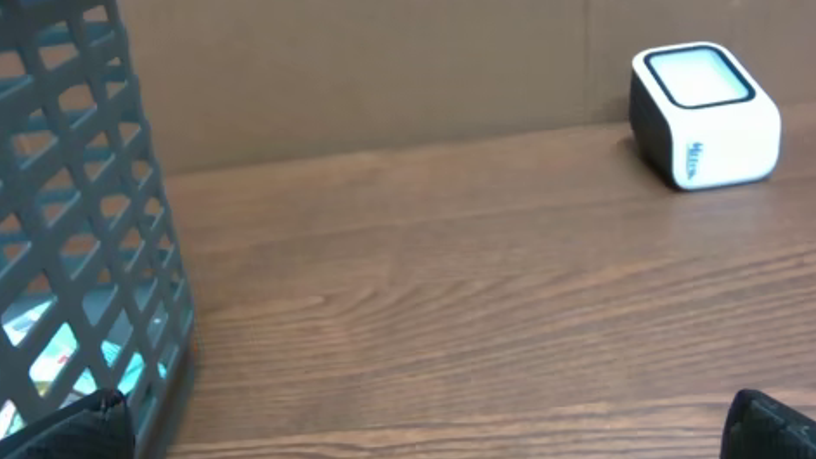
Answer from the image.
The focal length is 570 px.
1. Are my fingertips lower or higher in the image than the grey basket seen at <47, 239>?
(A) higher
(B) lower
B
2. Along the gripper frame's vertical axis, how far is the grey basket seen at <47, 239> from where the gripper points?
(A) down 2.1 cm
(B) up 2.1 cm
A
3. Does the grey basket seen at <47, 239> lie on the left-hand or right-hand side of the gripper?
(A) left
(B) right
A
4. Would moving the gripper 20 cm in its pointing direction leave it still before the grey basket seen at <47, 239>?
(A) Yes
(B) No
B
